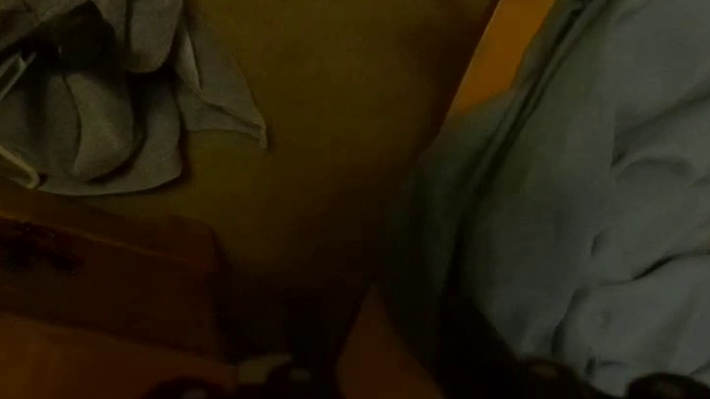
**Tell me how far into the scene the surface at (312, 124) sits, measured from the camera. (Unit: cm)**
Roughly 81.2 cm.

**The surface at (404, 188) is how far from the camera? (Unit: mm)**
Roughly 402 mm.

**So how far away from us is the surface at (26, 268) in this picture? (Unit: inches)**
Roughly 22.8 in.

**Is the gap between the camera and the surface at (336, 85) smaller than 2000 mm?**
Yes.

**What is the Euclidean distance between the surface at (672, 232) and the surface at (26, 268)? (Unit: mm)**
Roughly 476 mm.

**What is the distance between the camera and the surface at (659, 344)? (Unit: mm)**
Roughly 466 mm.

